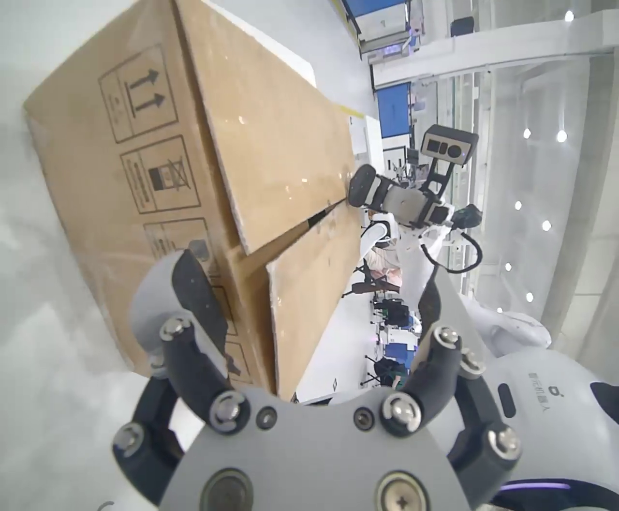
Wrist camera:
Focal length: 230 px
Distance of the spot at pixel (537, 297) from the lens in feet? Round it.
22 ft
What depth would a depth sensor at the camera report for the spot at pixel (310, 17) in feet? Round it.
8 ft
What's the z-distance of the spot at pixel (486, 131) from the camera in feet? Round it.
22 ft
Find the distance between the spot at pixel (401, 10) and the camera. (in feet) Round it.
13 ft
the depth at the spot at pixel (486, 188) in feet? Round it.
24 ft
